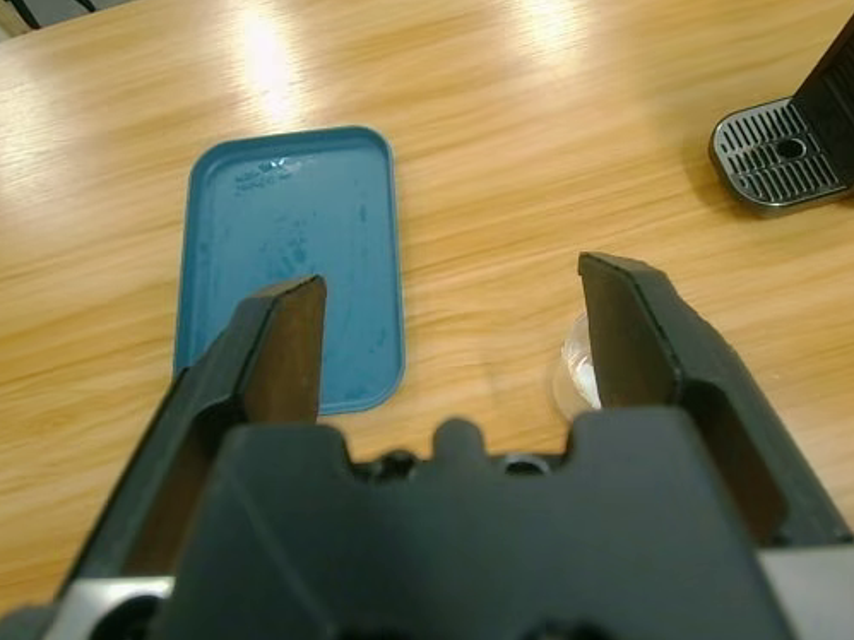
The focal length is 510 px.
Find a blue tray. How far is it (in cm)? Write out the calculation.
Pixel: (290, 206)
Endpoints: (182, 270), (397, 270)
Size in the image = 397 - 182 = 215 px
True size ~ 17.0 cm
Depth = focal length * true size / size in the image = 510 * 17.0 / 215 = 40.3 cm
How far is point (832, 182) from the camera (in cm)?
35.8
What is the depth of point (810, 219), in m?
0.376
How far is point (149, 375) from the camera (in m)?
0.383
